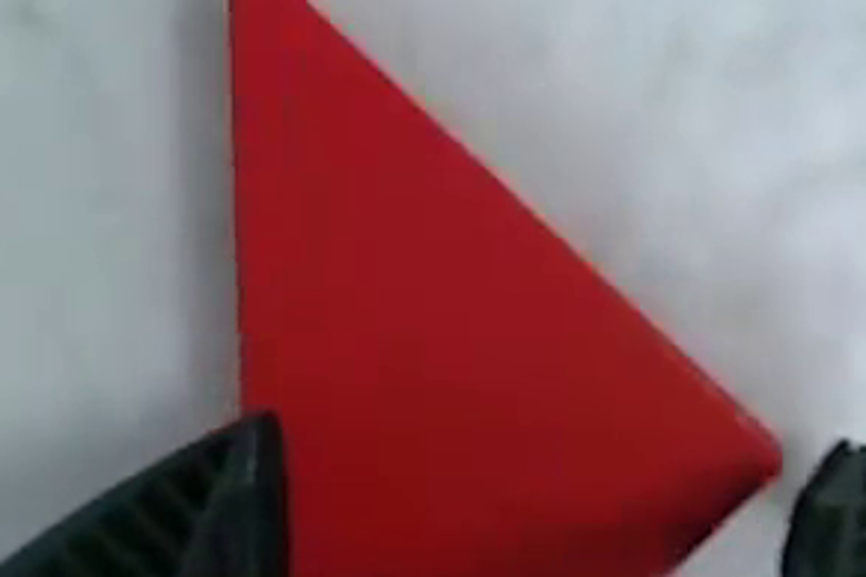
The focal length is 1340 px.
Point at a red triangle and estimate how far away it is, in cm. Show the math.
Position in the image: (504, 453)
Edge pixels: (287, 443), (763, 429)
Apparent size = √((763 − 287)² + (443 − 429)²) = 476 px
Real size ≈ 4.2 cm
Distance = focal length × real size / apparent size = 1340 × 4.2 / 476 = 11.8 cm
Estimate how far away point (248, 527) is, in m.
0.114
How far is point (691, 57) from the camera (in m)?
0.125
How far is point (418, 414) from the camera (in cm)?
12.0
